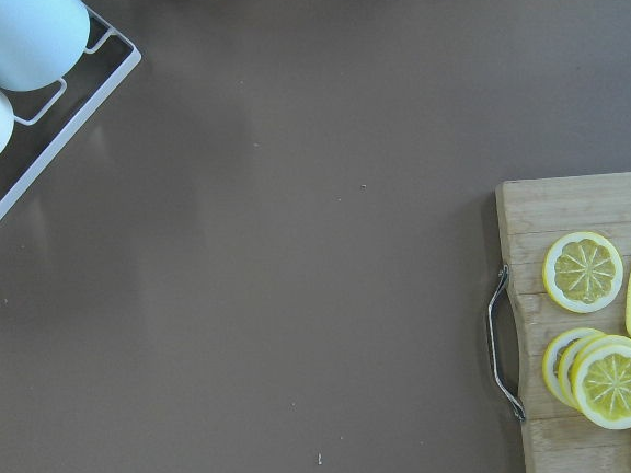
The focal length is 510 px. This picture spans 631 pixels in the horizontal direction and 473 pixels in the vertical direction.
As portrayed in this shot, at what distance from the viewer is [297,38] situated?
41.4cm

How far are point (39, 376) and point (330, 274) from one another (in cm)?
23.2

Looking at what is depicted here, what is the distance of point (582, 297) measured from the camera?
36.7cm

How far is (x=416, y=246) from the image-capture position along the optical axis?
393 millimetres

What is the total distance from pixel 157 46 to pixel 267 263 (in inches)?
7.77

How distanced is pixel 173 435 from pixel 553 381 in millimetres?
279

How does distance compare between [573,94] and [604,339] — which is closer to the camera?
[604,339]

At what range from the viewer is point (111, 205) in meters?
0.397

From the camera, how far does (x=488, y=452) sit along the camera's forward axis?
374mm

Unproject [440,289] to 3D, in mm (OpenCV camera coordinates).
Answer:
(96, 41, 389)

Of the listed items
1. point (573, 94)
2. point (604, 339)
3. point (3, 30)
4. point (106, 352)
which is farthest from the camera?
point (573, 94)

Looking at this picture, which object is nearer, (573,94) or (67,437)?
(67,437)

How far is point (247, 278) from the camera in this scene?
390 millimetres

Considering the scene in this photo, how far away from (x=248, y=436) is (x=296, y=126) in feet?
0.789

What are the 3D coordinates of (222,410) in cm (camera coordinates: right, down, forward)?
(-6.9, 13.0, 37.7)

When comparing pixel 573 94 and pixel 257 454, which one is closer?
pixel 257 454

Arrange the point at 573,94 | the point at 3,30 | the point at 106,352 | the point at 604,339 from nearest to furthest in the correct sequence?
the point at 3,30, the point at 604,339, the point at 106,352, the point at 573,94

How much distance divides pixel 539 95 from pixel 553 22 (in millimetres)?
64

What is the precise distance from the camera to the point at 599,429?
35.8 centimetres

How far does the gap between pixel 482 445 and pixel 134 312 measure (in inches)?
11.03

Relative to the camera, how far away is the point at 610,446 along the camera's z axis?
0.357 m

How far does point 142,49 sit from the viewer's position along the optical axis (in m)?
0.413

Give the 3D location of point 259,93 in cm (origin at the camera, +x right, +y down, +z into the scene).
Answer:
(-4.5, -11.4, 40.8)
